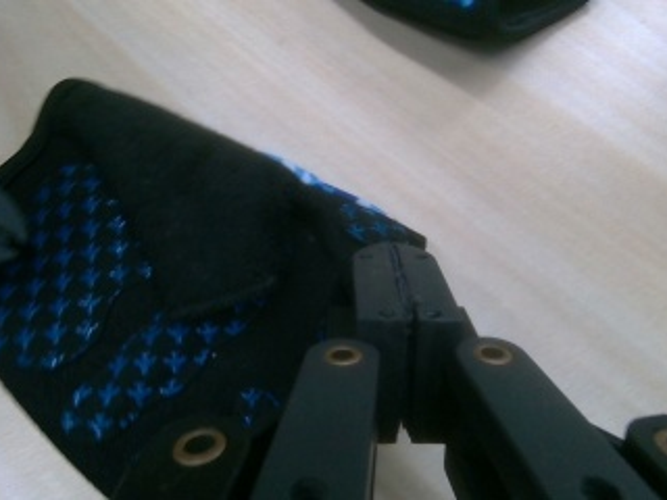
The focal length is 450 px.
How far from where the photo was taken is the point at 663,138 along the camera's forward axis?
0.14 metres

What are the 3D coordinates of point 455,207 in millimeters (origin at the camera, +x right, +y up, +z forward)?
(35, 12, 129)

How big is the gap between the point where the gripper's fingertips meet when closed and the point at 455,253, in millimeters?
25

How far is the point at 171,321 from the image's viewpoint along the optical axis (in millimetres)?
98

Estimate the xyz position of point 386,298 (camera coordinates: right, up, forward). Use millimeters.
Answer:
(9, -8, 77)

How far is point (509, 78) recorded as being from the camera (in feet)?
0.48

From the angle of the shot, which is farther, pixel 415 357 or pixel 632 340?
pixel 632 340

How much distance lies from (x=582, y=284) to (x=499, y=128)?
54 millimetres

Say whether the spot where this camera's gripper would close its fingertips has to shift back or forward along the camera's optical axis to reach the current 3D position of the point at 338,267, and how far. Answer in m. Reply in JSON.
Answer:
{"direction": "back", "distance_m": 0.019}

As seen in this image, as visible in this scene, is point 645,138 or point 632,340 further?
point 645,138

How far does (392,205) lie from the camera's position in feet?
0.43

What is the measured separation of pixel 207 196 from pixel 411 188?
0.06 m

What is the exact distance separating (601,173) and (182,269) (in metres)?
0.12

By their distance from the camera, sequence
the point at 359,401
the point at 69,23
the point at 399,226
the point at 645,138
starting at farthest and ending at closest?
the point at 69,23, the point at 645,138, the point at 399,226, the point at 359,401

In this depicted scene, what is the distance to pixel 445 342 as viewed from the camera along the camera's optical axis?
0.07m

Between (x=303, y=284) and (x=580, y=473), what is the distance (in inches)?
2.36

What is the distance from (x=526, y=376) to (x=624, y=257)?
0.08 m

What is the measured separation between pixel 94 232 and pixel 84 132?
3.1 centimetres

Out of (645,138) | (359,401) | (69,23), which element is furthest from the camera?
(69,23)

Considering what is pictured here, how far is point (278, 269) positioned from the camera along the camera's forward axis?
0.306 ft

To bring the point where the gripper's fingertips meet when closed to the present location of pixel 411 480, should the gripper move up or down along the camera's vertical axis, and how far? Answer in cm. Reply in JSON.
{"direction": "down", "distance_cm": 4.5}

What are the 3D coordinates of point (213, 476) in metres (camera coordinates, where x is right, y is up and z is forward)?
(-0.012, -0.023, 0.047)

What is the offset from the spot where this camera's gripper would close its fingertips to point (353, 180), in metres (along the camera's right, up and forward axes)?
(-0.006, 0.027, 0.021)

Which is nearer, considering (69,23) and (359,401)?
(359,401)

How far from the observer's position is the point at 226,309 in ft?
0.30

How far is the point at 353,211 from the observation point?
98 mm

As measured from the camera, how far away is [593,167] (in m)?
0.13
